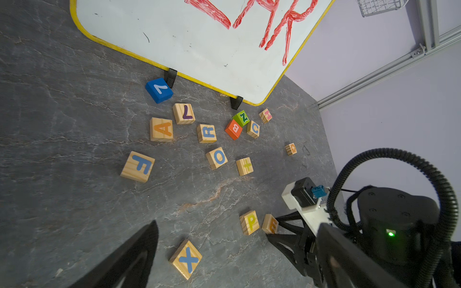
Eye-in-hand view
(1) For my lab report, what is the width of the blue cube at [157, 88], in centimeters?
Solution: Roughly 3.1 cm.
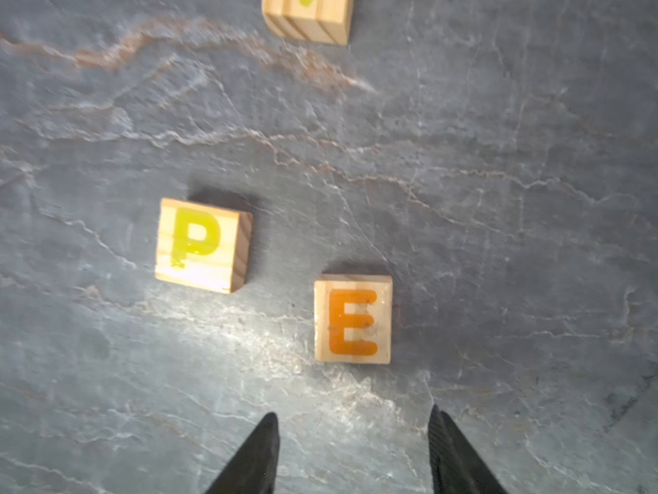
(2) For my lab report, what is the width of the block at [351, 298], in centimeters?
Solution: Roughly 2.8 cm.
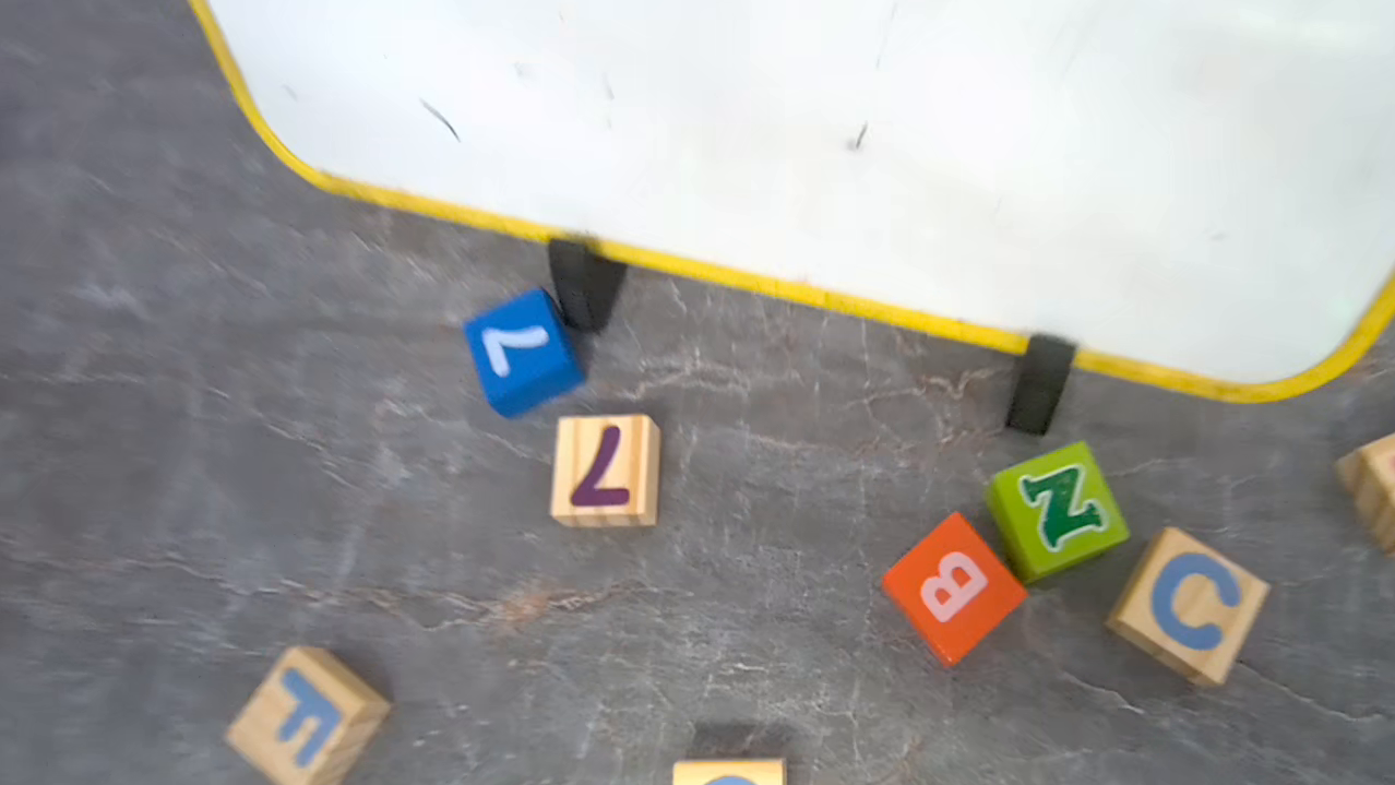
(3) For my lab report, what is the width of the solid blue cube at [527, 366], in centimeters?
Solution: Roughly 2.9 cm.
